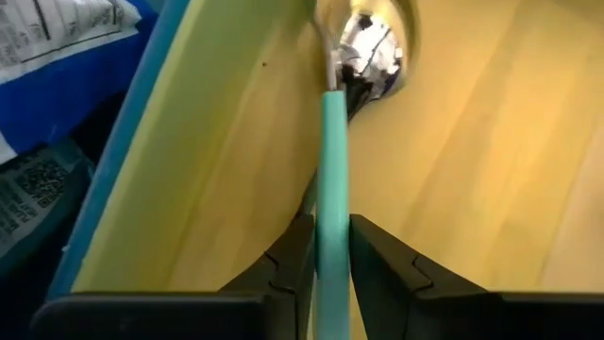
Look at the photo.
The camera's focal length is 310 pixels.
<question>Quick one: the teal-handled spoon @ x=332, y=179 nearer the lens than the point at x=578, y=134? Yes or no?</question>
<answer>Yes</answer>
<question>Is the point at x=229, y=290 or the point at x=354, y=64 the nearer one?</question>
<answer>The point at x=229, y=290</answer>
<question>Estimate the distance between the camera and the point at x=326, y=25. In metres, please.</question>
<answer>Approximately 0.115 m</answer>
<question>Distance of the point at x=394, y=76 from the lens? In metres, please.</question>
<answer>Approximately 0.119 m</answer>
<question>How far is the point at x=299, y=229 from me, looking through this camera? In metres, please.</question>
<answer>Approximately 0.090 m</answer>
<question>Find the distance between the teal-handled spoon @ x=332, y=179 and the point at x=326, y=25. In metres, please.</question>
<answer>Approximately 0.062 m</answer>
